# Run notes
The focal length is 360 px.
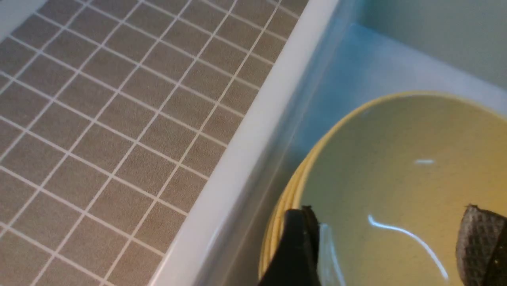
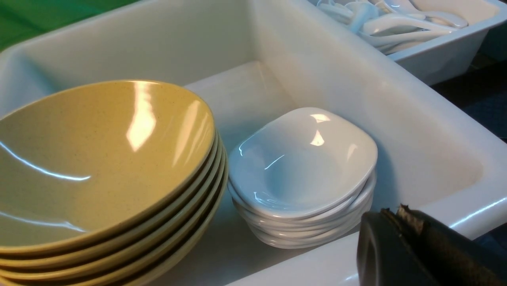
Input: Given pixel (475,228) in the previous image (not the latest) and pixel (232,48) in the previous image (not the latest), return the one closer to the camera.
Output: Pixel (475,228) in the previous image (not the latest) sits closer.
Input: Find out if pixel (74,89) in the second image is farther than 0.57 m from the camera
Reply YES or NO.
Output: NO
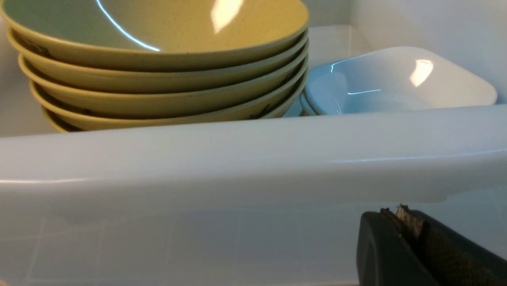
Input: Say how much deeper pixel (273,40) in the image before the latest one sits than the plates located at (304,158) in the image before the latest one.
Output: 0.159 m farther.
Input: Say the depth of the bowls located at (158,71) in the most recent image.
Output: I'd estimate 0.186 m.
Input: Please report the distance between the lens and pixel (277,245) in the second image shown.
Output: Close to 0.318 m.
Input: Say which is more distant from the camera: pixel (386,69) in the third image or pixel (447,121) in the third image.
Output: Pixel (386,69) in the third image.
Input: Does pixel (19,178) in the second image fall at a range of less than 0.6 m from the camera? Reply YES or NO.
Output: YES
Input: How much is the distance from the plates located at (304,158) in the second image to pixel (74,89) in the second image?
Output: Straight line: 0.237 m.
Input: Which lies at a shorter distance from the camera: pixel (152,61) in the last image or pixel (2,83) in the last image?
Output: Should be pixel (152,61) in the last image.
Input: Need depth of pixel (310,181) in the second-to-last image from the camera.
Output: Roughly 0.332 m.
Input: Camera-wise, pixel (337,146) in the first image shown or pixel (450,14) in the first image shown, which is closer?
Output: Pixel (337,146) in the first image shown is nearer.
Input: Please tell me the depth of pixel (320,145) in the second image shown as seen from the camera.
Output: 0.352 m from the camera.
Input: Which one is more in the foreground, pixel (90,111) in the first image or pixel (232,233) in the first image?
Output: I'd say pixel (232,233) in the first image.
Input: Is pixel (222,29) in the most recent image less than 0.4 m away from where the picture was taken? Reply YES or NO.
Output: YES
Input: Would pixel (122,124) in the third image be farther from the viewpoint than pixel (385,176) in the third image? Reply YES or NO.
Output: YES
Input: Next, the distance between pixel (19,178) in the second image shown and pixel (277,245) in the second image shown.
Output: About 0.230 m, straight-line.
